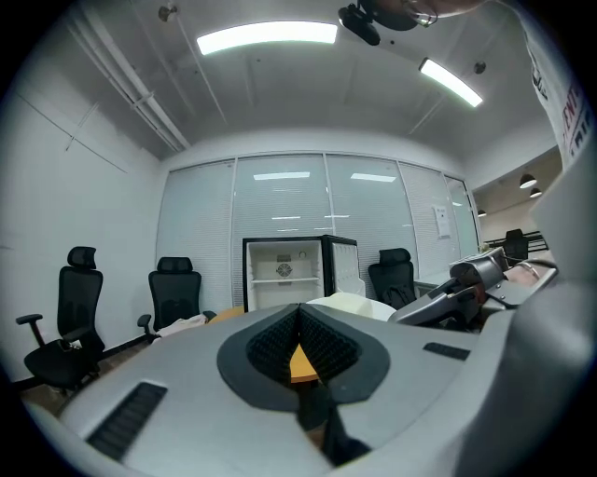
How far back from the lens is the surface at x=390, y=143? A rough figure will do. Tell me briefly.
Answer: Roughly 1.7 m.
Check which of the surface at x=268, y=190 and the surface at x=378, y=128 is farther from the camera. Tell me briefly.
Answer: It's the surface at x=378, y=128.
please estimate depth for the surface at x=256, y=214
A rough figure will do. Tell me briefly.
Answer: Its depth is about 1.4 m.
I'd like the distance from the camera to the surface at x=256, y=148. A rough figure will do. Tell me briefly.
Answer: Estimated at 1.5 m.
